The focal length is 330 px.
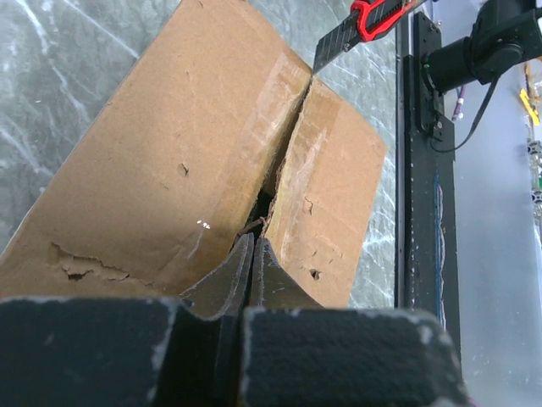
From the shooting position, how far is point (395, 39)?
0.473 m

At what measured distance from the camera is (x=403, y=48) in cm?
49.0

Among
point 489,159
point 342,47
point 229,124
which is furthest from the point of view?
point 489,159

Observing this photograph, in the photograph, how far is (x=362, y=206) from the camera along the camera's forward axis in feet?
0.670

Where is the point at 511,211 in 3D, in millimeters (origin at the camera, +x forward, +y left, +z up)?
(662, -487, -12)

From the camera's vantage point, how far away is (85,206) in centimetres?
11.4

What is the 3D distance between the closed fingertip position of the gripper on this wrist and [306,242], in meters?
0.031

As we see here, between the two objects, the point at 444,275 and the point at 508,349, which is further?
the point at 508,349

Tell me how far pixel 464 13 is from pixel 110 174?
775 mm

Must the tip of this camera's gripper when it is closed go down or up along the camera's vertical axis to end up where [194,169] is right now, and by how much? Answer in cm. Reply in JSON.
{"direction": "up", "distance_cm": 3.3}

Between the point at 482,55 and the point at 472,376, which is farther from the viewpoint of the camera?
the point at 472,376

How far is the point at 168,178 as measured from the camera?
135 mm

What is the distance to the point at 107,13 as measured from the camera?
23.5 cm

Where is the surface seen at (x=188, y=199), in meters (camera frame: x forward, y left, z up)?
(0.139, 0.034, 0.002)

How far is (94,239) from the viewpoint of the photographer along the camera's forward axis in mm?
115

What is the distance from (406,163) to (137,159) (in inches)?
16.11

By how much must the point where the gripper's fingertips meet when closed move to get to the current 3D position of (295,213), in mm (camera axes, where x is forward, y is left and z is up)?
(18, -19, 14)

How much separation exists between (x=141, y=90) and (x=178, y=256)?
0.225 feet

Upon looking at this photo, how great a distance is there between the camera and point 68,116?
0.213 m

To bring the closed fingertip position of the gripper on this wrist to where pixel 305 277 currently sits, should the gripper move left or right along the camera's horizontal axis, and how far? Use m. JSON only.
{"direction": "right", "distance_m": 0.024}

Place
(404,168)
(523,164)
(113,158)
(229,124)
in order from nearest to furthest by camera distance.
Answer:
(113,158) < (229,124) < (404,168) < (523,164)

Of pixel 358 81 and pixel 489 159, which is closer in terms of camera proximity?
pixel 358 81

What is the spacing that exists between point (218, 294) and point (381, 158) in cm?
17.7

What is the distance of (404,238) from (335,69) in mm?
230

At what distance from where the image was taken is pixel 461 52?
446mm

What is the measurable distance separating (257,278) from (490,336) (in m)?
0.602

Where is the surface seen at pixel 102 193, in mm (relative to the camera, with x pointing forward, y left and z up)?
(119, 60, 4)
